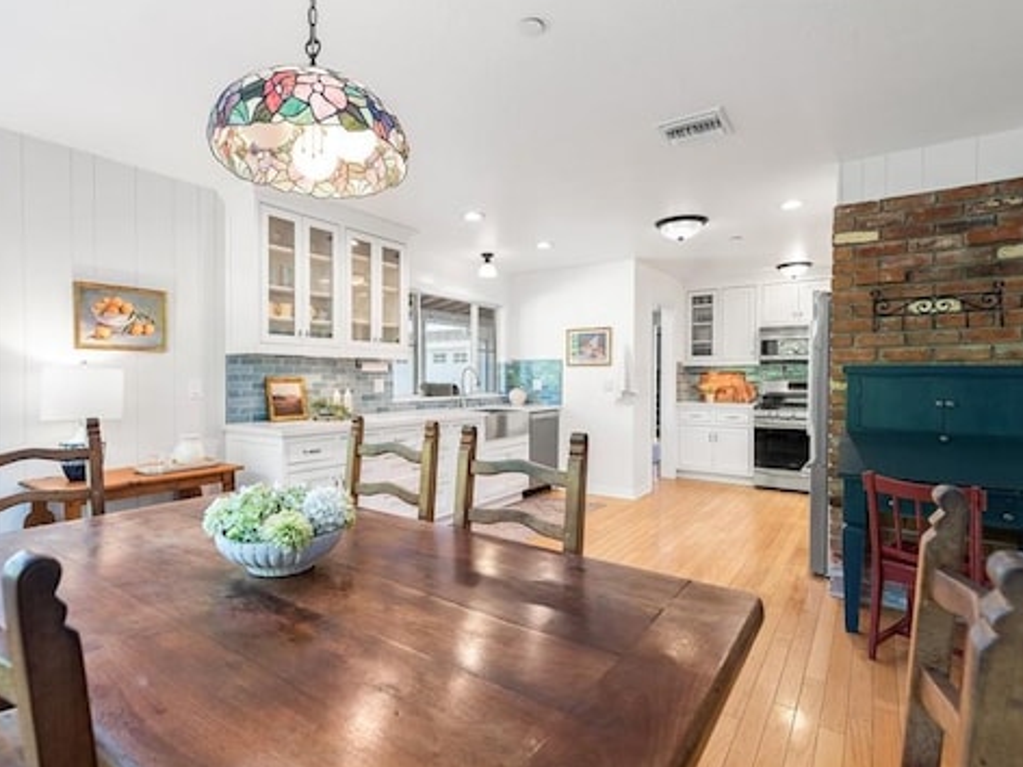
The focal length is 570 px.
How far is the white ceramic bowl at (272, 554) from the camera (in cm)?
132.5
